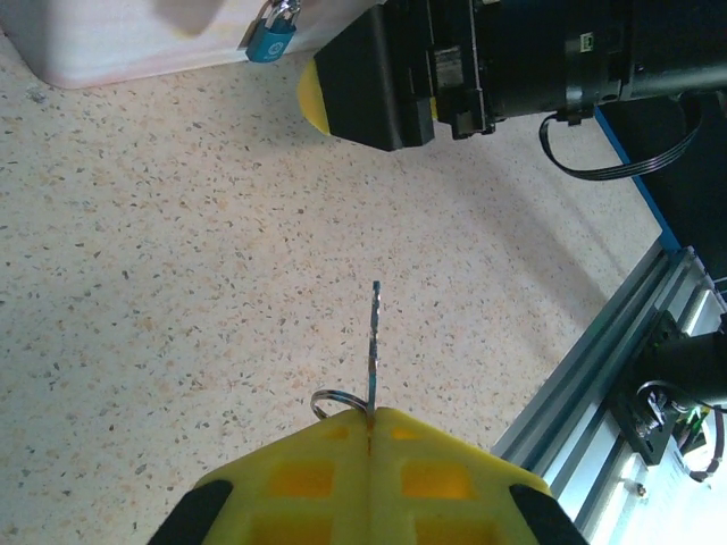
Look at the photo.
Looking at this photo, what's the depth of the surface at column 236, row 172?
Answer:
~25.0cm
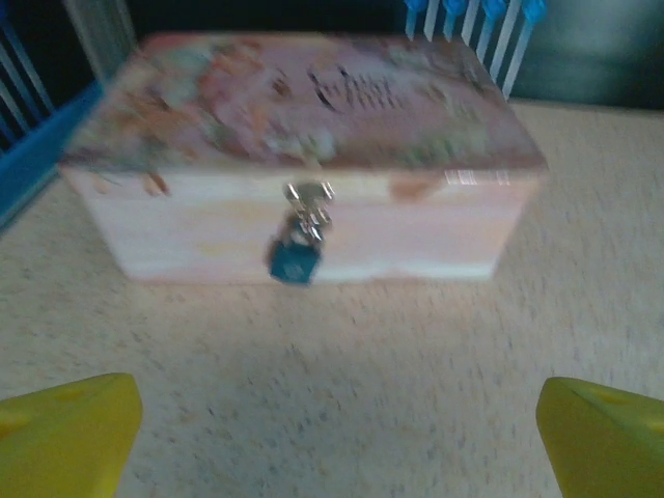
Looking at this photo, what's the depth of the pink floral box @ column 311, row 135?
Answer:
~21.5cm
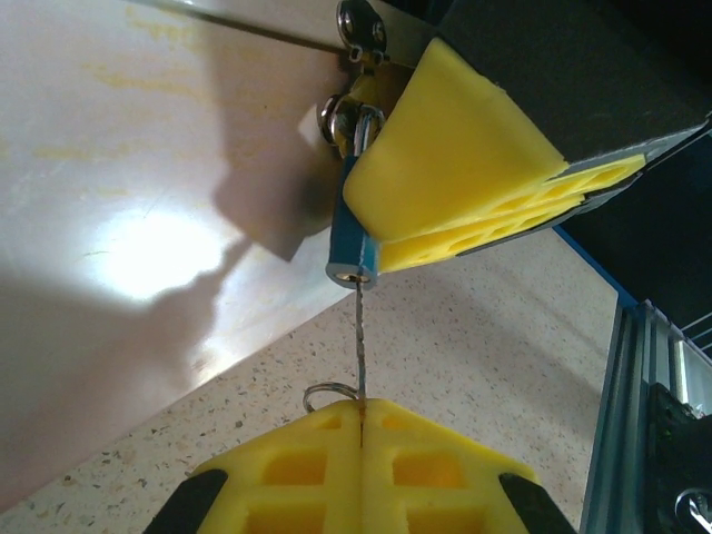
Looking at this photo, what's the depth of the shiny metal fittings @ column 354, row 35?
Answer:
~9.6cm
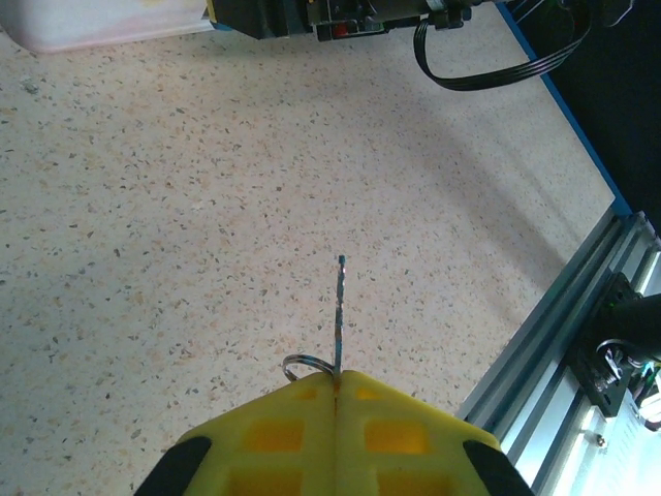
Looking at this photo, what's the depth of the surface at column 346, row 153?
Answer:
~30.6cm
